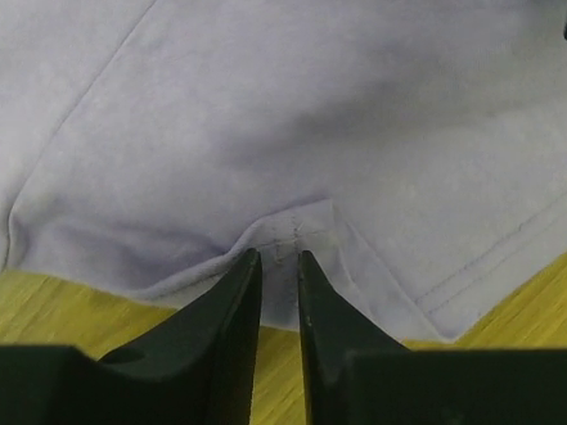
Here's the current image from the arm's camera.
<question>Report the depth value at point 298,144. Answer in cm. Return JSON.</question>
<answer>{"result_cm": 14.5}</answer>
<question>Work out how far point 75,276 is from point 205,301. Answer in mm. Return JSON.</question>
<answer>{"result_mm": 52}</answer>
